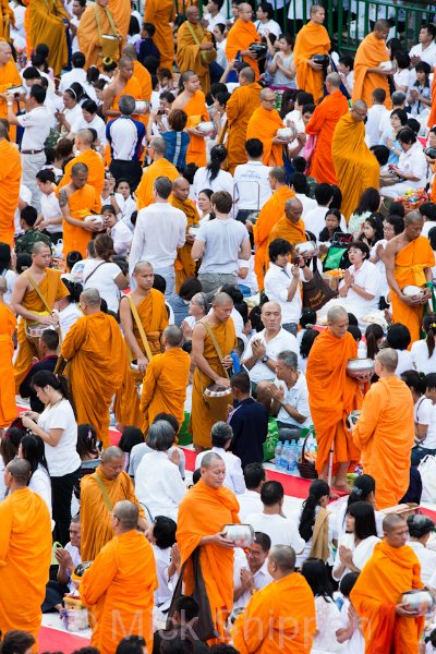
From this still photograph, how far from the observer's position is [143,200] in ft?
51.2

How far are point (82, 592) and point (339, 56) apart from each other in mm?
13673

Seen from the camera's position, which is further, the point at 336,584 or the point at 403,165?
the point at 403,165

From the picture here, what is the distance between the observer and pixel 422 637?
974 centimetres

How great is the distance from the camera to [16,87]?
18125 mm

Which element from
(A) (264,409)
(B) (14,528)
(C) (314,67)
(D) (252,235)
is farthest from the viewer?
(C) (314,67)

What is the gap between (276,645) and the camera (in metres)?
9.07

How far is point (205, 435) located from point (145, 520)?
7.13 feet

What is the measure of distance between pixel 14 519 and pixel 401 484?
10.3 ft

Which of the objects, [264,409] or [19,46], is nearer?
[264,409]

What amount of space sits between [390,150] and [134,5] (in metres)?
6.58

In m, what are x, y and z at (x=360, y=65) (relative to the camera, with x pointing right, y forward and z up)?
(1.63, 19.56, 3.00)

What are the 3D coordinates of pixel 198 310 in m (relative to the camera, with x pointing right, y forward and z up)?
(-0.15, 13.06, 0.13)

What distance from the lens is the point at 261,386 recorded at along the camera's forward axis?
12.8m

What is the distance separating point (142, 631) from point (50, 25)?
43.3ft

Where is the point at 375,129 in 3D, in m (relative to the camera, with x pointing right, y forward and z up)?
(1.72, 18.66, 2.17)

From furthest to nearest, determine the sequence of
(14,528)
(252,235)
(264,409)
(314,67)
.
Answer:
1. (314,67)
2. (252,235)
3. (264,409)
4. (14,528)

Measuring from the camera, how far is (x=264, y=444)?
500 inches

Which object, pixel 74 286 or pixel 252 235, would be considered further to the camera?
pixel 252 235

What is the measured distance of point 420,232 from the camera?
13.9 m

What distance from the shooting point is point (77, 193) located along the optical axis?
15.2 metres

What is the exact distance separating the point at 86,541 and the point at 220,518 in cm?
99

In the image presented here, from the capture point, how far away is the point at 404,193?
1692 cm
